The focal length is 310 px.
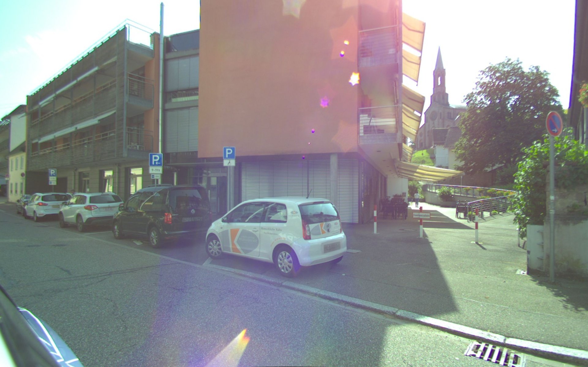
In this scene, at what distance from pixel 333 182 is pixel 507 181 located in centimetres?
2829

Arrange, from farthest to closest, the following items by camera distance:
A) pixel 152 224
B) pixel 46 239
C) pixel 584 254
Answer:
pixel 46 239 → pixel 152 224 → pixel 584 254

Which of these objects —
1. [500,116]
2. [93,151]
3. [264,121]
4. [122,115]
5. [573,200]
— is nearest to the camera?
[573,200]

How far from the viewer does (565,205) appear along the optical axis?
5.53 meters

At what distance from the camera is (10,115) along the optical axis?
154ft

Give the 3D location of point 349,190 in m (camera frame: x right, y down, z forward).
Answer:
(2.81, 0.34, 14.19)

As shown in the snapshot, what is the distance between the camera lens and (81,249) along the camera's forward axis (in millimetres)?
8473

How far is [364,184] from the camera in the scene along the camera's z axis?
1472 cm

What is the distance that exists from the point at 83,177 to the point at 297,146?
2183 centimetres

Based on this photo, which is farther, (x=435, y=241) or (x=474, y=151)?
(x=474, y=151)

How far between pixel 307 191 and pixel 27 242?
10.6 metres

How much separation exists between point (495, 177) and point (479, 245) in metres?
34.7

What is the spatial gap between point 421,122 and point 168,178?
14593 millimetres

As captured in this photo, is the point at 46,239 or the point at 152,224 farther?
the point at 46,239

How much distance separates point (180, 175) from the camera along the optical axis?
62.6 feet

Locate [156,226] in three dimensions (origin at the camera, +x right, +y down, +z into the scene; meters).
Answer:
(-4.06, 1.32, 9.33)

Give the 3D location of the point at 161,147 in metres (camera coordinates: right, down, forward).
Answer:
(-7.45, -1.97, 17.82)

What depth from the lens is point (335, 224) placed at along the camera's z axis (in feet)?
19.9

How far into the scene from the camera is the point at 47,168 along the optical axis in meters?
25.5

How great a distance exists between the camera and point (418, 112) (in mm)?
14322

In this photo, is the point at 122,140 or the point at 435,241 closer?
the point at 435,241

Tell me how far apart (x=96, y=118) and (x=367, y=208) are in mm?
17504

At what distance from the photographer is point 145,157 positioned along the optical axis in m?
17.4
